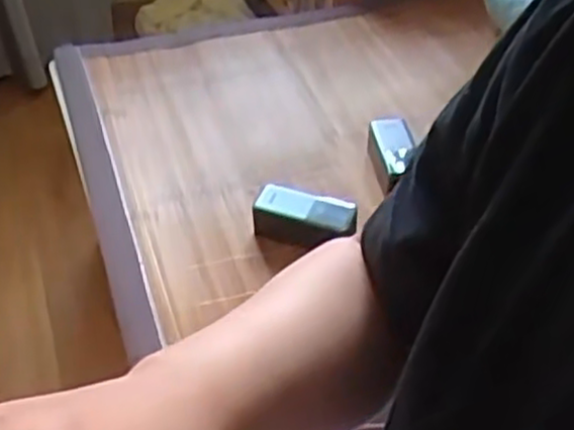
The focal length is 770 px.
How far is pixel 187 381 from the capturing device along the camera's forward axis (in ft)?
0.953

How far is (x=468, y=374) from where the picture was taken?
29.0cm

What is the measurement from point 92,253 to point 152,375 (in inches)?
52.80

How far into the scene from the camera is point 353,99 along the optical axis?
4.269 feet

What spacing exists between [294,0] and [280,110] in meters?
0.763

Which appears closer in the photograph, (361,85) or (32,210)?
(361,85)

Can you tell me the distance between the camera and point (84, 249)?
1.573 m

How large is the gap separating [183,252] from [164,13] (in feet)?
4.511

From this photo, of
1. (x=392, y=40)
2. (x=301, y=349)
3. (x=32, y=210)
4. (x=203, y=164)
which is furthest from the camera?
(x=32, y=210)

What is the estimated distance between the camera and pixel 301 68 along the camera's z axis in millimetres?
1328

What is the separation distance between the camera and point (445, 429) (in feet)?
0.972

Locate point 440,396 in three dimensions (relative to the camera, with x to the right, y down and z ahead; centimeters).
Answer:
(6.0, 7.1, 30.1)

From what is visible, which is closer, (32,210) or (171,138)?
(171,138)

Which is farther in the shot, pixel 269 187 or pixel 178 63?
pixel 178 63

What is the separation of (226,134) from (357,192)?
0.218m

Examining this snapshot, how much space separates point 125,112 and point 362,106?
39.9 cm

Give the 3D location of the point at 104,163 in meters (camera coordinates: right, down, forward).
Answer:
(-0.258, -0.074, 1.096)

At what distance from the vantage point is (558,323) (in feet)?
0.858

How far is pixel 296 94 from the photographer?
1277mm

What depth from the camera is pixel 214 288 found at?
941mm

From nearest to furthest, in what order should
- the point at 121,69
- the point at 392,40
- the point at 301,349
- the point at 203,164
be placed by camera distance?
the point at 301,349
the point at 203,164
the point at 121,69
the point at 392,40

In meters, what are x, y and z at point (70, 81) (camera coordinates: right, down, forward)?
(-0.332, -0.205, 1.187)

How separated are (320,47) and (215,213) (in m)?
0.462
